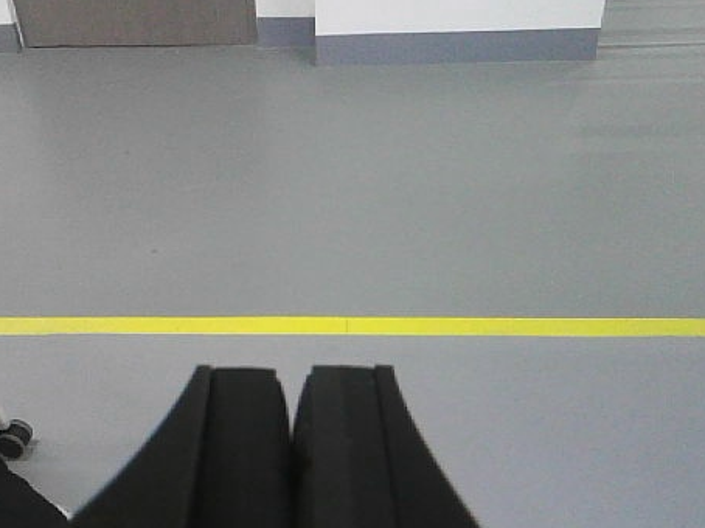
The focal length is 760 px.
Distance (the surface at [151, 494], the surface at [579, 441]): 1.29 m
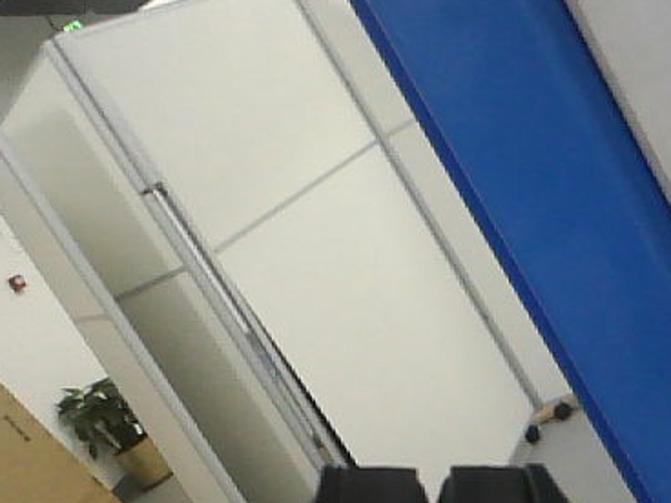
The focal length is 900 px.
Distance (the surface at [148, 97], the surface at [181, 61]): 0.19 m
